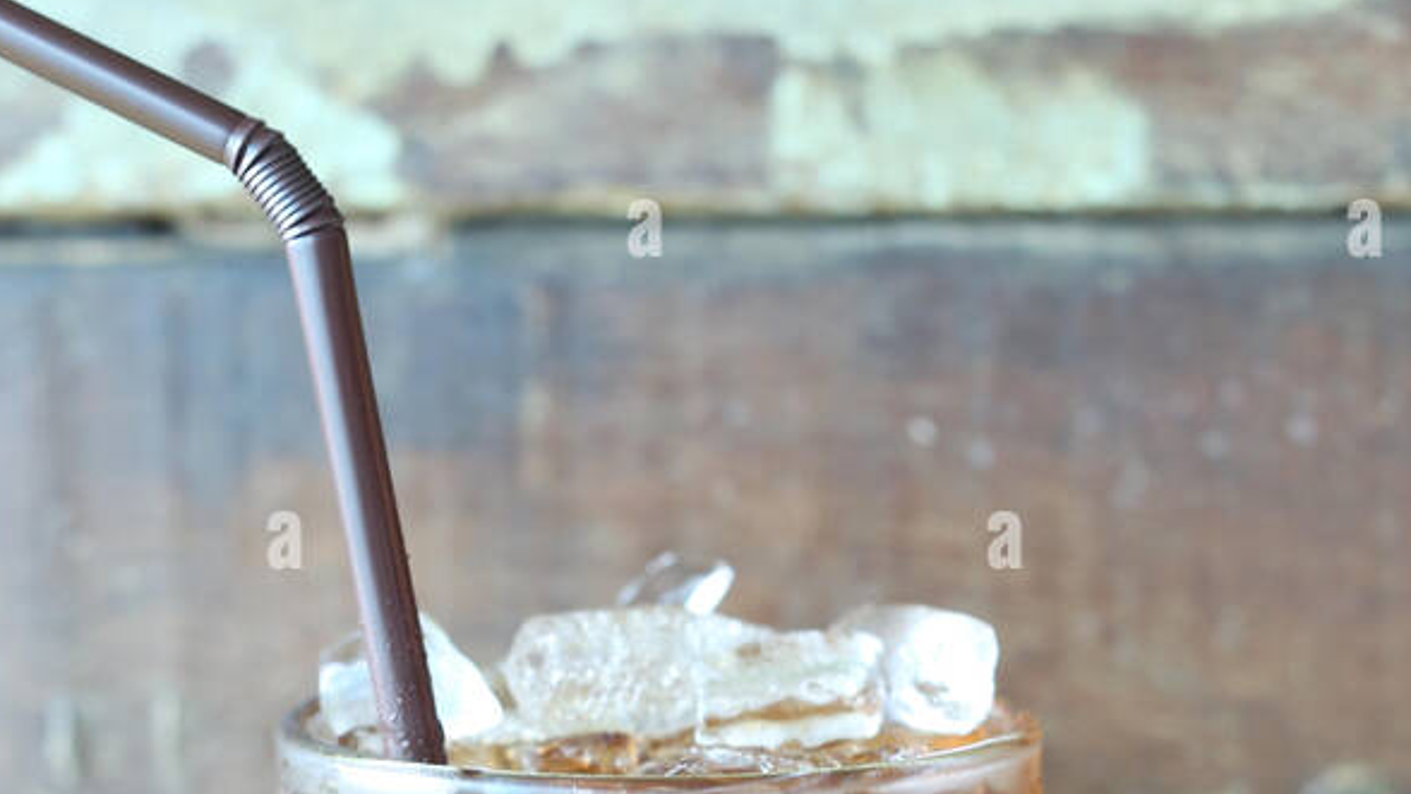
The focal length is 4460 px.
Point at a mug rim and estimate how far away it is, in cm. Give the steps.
Pixel: (651, 780)
Edges: (284, 761), (1037, 754)
Size in the image = sqrt((1037 - 284)^2 + (761 - 754)^2) = 753 px
Actual size ≈ 8.6 cm
Depth = focal length * actual size / size in the image = 4460 * 8.6 / 753 = 50.9 cm
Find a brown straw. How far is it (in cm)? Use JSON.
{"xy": [308, 272], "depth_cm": 50.6}
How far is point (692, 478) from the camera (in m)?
0.65
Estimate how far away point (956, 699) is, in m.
0.53
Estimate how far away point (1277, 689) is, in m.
0.66
